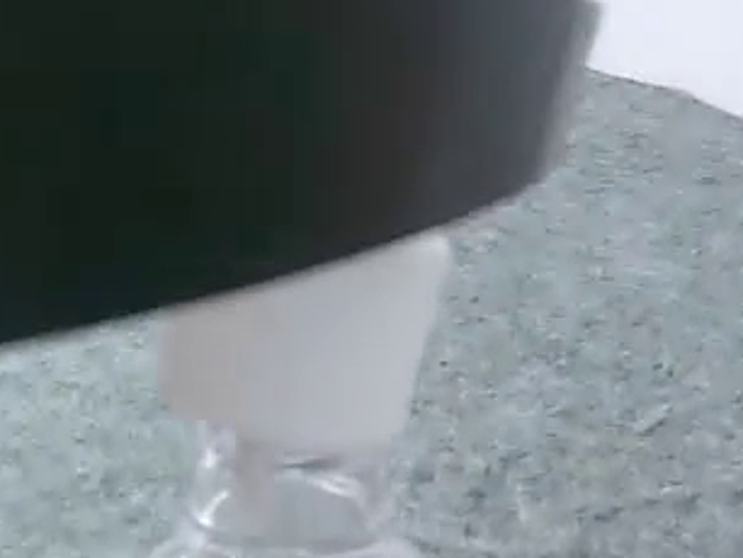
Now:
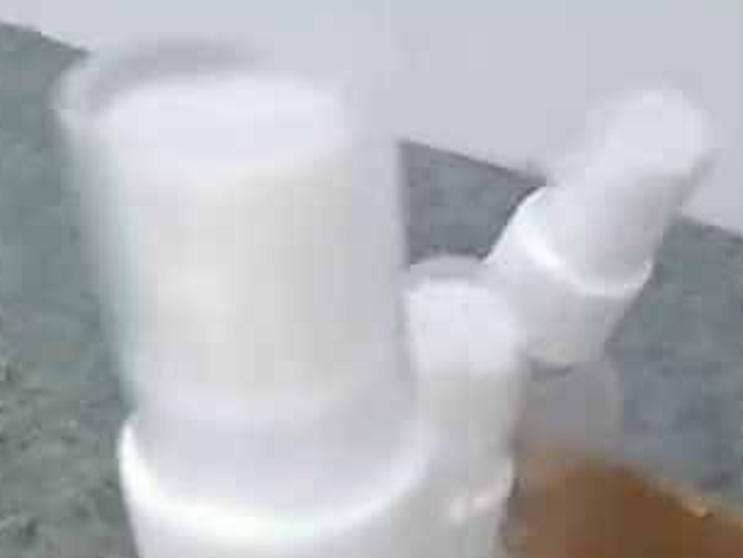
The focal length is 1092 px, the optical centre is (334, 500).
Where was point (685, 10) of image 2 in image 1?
out of view
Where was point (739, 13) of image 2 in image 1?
out of view
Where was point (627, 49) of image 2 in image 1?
out of view
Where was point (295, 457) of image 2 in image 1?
moved
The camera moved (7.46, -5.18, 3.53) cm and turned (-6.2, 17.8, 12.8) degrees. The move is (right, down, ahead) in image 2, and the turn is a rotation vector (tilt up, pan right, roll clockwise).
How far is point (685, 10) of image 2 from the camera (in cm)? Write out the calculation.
Same point in image 1: out of view, so can't triangulate
Depth by eye ~ 38.5 cm
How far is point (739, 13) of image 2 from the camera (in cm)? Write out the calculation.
Same point in image 1: out of view, so can't triangulate
Depth by eye ~ 38.0 cm
